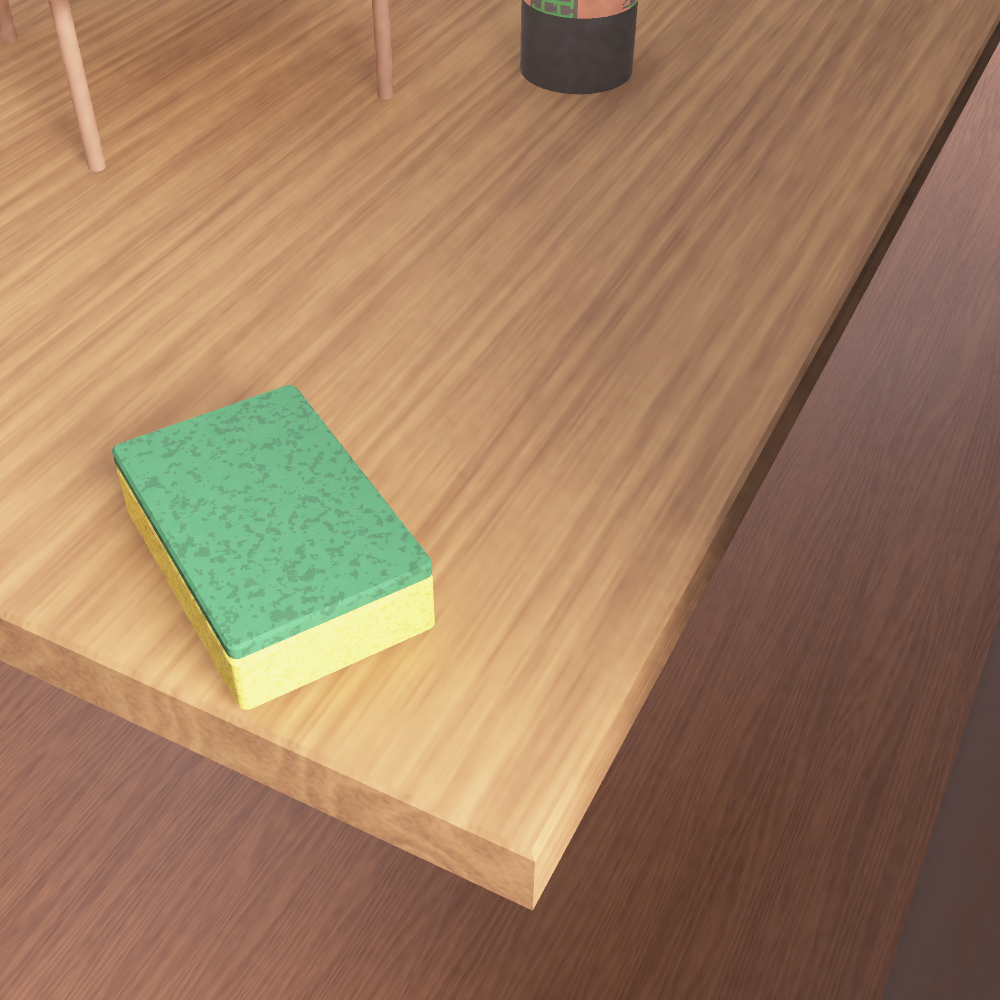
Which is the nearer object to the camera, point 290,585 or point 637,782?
point 290,585

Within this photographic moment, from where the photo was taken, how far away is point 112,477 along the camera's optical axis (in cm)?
45.4

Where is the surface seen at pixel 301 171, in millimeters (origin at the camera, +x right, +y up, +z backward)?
(-94, 155, -609)

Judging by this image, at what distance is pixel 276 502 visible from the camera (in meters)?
0.402

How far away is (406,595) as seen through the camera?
385 millimetres

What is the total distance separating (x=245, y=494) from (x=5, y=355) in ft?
0.528

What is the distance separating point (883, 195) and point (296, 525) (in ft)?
1.137

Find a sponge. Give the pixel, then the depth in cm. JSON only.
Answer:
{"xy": [274, 543], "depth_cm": 38.9}

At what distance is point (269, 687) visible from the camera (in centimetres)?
37.7

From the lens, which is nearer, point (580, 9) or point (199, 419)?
point (199, 419)

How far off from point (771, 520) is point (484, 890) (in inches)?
24.31

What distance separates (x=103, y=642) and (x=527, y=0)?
41.2 centimetres

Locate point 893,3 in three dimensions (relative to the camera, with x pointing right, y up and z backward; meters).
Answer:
(0.230, 0.290, -0.753)

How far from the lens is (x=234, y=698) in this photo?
0.381 metres

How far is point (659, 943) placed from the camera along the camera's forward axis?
1196 mm

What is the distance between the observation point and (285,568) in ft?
1.250

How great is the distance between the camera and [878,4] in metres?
0.752
